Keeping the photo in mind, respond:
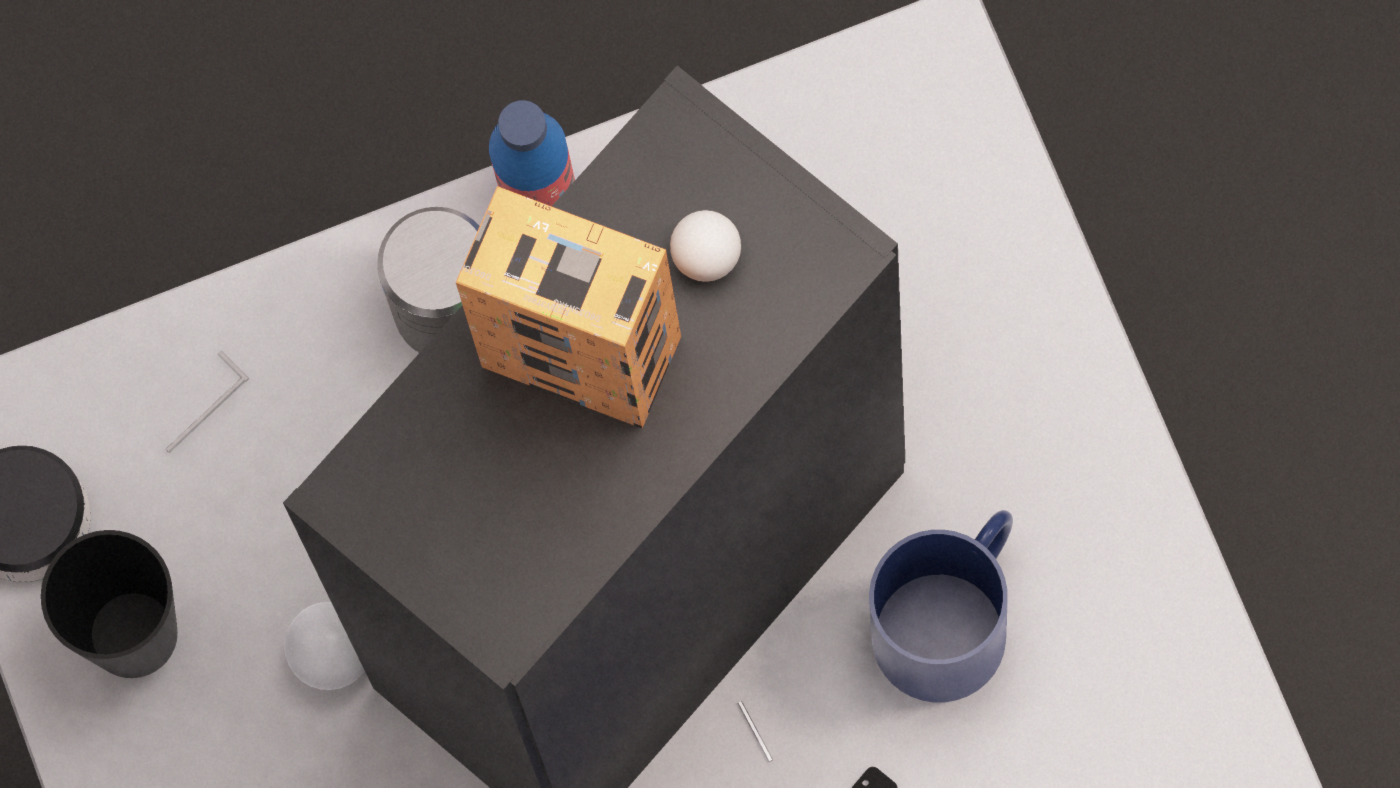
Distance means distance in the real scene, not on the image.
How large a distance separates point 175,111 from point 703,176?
58.12 inches

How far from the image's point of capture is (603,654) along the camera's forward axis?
10.144 ft

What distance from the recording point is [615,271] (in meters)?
2.843

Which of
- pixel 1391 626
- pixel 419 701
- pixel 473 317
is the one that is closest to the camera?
pixel 473 317

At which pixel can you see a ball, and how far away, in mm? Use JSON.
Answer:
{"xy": [321, 649], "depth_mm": 3407}

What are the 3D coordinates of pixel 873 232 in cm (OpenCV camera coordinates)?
(9.8, -9.1, 301.6)

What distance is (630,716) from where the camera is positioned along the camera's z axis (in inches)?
129.13

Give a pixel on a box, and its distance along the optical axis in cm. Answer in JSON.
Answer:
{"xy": [570, 306], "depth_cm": 283.8}

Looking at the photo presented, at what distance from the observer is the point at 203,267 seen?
14.430 feet

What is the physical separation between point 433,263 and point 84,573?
0.979 ft

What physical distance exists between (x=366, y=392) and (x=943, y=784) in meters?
0.460

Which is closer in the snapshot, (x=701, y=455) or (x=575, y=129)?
(x=701, y=455)

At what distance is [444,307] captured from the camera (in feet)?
11.178

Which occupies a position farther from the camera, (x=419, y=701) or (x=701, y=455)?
(x=419, y=701)

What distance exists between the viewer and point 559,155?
342.3 cm

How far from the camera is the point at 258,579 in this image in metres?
3.478

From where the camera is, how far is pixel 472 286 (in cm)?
284.4

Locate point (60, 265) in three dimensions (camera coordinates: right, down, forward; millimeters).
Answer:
(-527, -106, 4404)

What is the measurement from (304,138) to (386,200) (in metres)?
0.088
